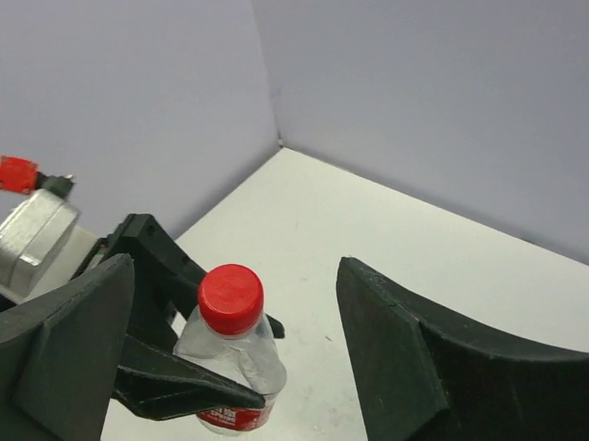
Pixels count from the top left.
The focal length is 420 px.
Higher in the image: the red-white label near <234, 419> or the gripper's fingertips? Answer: The gripper's fingertips.
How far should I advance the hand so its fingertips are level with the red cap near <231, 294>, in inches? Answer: 0.7 in.
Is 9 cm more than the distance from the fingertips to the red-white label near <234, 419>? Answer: No.
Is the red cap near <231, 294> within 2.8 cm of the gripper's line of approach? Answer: No.
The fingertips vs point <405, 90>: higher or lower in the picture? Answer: Lower.
